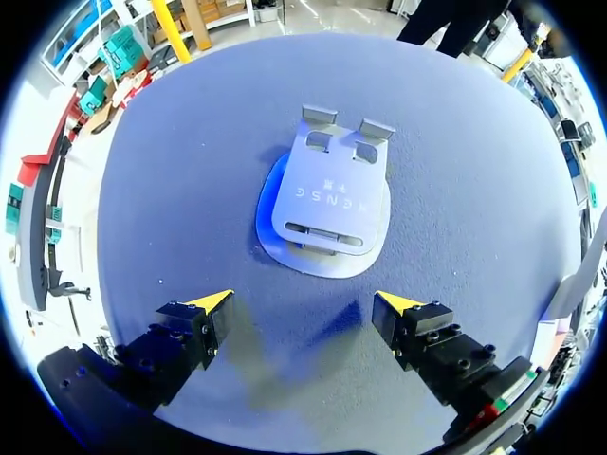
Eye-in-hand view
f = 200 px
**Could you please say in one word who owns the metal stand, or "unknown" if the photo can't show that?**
Unknown

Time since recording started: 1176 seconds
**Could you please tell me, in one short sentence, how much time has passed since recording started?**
1176 seconds have passed since recording started.

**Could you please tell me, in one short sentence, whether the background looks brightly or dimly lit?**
The background looks brightly lit.

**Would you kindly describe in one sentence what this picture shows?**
A metal stand with two upturned tabs rests on a bluish-grey surface in front of a pair of black gripper fingers with yellow tips, with a cluttered room in the background.

**Can you see whether the point at (x=363, y=159) or the point at (x=377, y=108) is farther from the camera? Format: JSON**
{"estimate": "point at (x=377, y=108)"}

**Which lies at a shorter distance from the camera: the point at (x=163, y=151) or the point at (x=398, y=356)? Format: JSON**
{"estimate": "point at (x=398, y=356)"}

**Can you tell how far the blue metal phone stand at pixel (x=333, y=195) is from the camera, in centimeters? Format: JSON**
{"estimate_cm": 10.7}

